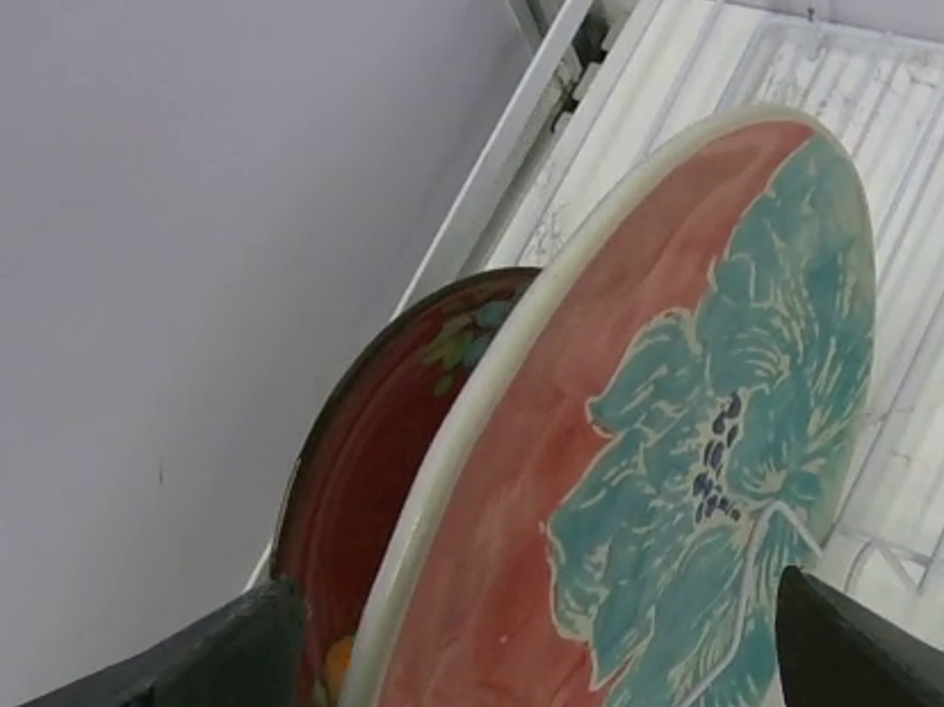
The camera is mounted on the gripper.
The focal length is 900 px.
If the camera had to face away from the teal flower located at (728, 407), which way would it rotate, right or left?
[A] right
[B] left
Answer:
[B] left
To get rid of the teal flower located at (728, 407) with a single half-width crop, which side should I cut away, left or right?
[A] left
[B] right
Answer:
[B] right
